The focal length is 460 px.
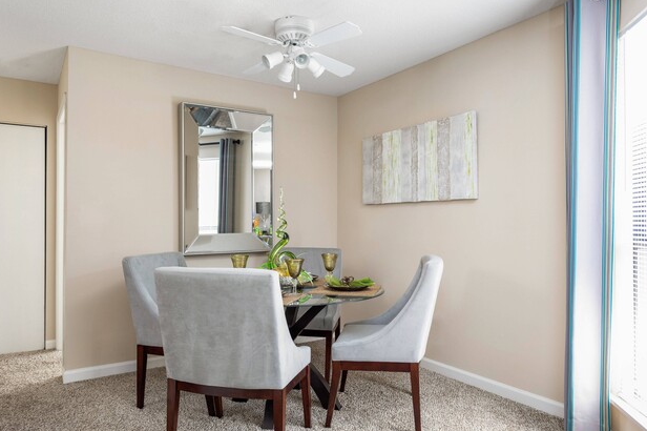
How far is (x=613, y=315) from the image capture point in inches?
90.6

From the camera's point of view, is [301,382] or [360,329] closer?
[301,382]

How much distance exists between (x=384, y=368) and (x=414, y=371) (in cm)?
16

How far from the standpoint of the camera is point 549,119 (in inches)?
108

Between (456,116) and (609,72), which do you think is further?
(456,116)

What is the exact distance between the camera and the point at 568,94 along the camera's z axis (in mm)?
2513

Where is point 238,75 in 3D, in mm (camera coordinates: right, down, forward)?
(-736, -1219, 3959)

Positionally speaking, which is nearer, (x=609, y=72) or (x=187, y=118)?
(x=609, y=72)

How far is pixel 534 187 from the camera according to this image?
283cm

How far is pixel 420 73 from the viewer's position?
368 cm

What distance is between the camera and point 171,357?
2.06 meters

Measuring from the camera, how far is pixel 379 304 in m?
4.06

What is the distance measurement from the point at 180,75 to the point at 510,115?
259 centimetres

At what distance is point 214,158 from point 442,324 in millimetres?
2275

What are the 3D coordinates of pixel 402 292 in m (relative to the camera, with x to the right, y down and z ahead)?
(0.66, 0.64, 3.79)

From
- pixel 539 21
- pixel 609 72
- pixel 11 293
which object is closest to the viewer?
pixel 609 72

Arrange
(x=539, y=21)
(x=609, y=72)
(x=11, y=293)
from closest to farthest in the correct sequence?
(x=609, y=72) → (x=539, y=21) → (x=11, y=293)

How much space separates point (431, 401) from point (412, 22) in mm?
2408

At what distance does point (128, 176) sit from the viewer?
353 centimetres

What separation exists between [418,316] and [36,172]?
3714 mm

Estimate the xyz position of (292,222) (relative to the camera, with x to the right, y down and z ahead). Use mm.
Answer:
(-296, 65, 4348)

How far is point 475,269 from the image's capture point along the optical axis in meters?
3.21

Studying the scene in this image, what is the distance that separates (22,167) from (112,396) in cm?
241
